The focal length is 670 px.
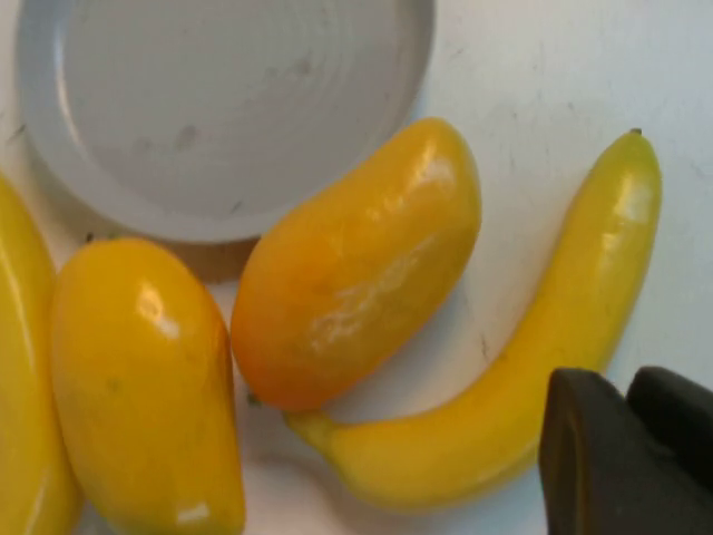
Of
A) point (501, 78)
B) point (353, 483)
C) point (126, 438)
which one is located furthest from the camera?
point (501, 78)

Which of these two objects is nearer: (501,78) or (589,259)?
(589,259)

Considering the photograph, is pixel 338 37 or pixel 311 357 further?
pixel 338 37

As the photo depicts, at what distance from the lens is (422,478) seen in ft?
0.80

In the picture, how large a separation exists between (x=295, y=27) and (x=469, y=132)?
0.09 m

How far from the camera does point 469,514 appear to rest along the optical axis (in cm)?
27.5

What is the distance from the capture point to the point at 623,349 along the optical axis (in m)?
0.27

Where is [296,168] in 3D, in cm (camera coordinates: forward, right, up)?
(29.4, -2.4, 4.7)

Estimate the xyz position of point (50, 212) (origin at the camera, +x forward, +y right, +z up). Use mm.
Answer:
(310, -138, 29)

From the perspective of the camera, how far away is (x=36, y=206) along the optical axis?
12.21 inches

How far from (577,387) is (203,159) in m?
0.23

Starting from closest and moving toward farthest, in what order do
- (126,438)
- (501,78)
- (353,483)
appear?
(126,438)
(353,483)
(501,78)

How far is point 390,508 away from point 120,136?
0.20 m

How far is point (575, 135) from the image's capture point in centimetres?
28.5

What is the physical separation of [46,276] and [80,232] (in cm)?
3.8

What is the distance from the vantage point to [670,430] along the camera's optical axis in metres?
0.09

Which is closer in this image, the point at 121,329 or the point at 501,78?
the point at 121,329

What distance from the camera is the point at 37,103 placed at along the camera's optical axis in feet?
0.98

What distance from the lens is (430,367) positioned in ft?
0.93

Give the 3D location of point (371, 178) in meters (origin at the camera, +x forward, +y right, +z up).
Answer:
(0.225, 0.006, 0.033)

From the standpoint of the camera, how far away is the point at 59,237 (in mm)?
309

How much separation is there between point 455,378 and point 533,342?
45 millimetres
